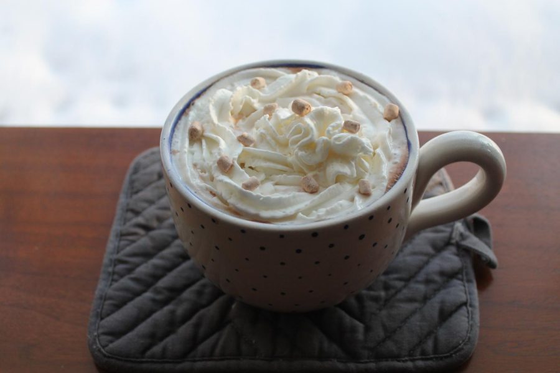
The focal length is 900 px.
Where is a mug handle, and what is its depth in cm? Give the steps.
Pixel: (465, 193)
Edge pixels: (405, 239), (490, 139)
Apparent span = sqrt((490 - 405)^2 + (239 - 139)^2) = 131 px
Actual span ≈ 6.1 cm
Depth = focal length * actual span / apparent span = 900 * 6.1 / 131 = 41.9 cm
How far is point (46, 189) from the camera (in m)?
0.53
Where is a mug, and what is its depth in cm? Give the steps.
Pixel: (334, 239)
Edge pixels: (187, 249), (503, 177)
Apparent span = sqrt((503 - 187)^2 + (249 - 177)^2) = 324 px
Actual span ≈ 14.6 cm
Depth = focal length * actual span / apparent span = 900 * 14.6 / 324 = 40.6 cm
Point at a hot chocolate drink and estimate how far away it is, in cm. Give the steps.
Pixel: (289, 144)
Edge pixels: (171, 146), (406, 144)
Apparent span = sqrt((406 - 171)^2 + (146 - 144)^2) = 235 px
Actual span ≈ 10.7 cm
Depth = focal length * actual span / apparent span = 900 * 10.7 / 235 = 41.0 cm
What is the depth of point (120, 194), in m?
0.52
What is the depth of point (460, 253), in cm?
47.7
